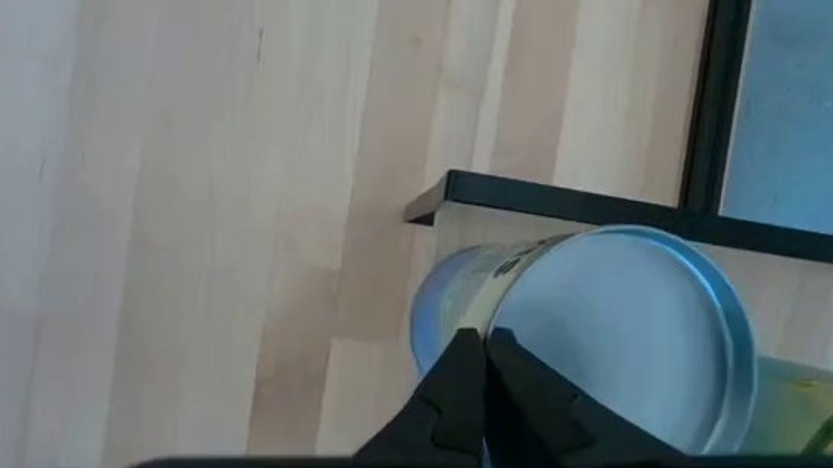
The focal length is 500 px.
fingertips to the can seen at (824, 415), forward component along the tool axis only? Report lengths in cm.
1.7 centimeters.
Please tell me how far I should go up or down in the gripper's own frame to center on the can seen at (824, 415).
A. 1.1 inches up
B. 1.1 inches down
B
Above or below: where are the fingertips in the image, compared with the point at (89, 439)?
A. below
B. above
B
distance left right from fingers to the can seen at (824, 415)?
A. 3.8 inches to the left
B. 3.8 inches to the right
B
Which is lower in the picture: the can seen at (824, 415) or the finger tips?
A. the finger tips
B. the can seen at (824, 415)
B
